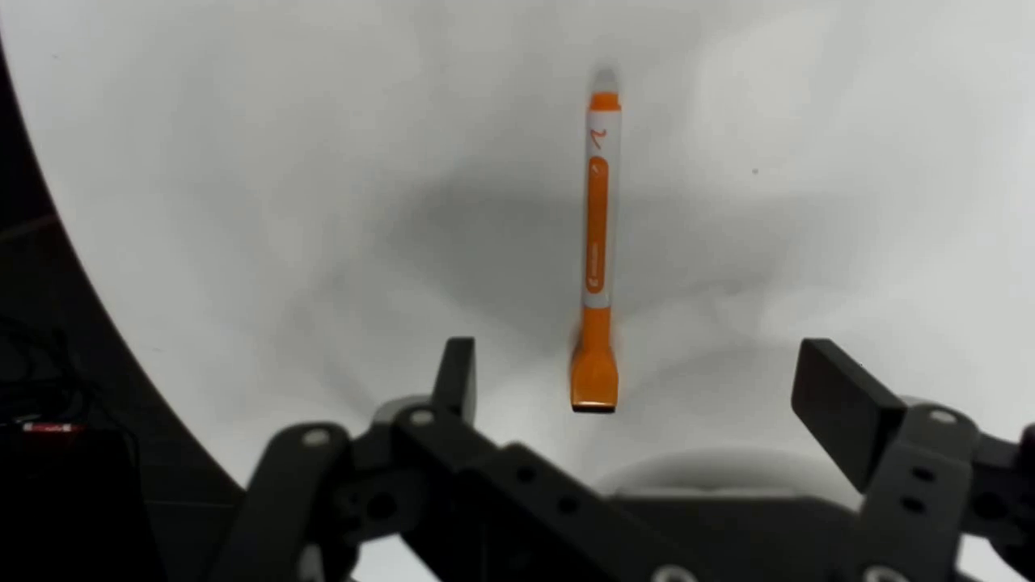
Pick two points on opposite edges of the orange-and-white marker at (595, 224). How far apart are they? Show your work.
Physical size ≈ 12.9 cm
Opposite edges: (593, 412), (597, 70)
Size in pixels = √((597 - 593)² + (412 - 70)²) = 342 px
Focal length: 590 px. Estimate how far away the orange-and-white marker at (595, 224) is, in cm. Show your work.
Distance from the camera = focal length · physical size / size in pixels = 590 · 12.9 / 342 = 22.3 cm
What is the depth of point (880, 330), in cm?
22.6
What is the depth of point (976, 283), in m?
0.216
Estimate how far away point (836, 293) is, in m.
0.221
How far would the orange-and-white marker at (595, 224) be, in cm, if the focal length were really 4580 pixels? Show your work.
Distance from the camera = focal length · physical size / size in pixels = 4580 · 12.9 / 342 = 172.8 cm
